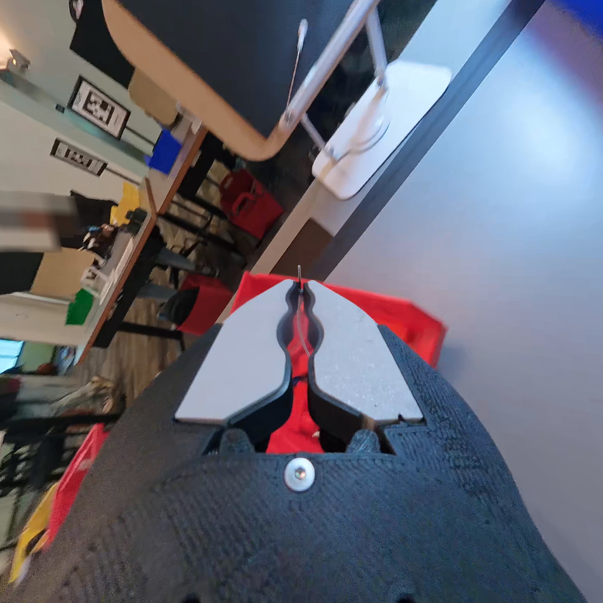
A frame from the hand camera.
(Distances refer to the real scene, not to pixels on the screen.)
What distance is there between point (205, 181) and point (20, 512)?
7.04 m
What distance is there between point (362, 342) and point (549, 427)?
0.25 m
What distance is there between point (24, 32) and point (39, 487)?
6.32 m
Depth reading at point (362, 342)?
0.09 m
